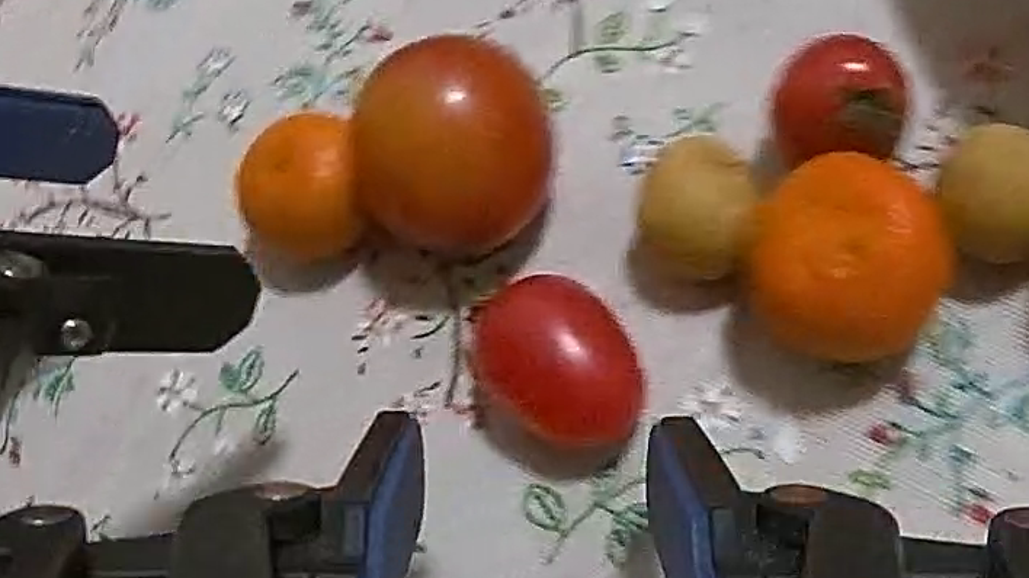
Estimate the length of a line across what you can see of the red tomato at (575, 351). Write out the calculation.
Actual span ≈ 2.5 cm
Edge pixels: (513, 414), (612, 314)
Span in the image = √((612 - 513)² + (414 - 314)²) = 141 px
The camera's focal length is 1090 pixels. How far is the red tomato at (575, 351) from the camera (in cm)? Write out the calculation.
Depth = focal length · actual span / span in the image = 1090 · 2.5 / 141 = 19.3 cm
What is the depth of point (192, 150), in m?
0.265
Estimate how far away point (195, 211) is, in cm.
25.5
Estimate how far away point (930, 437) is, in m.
0.176
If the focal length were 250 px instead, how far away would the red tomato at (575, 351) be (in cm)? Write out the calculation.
Depth = focal length · actual span / span in the image = 250 · 2.5 / 141 = 4.4 cm
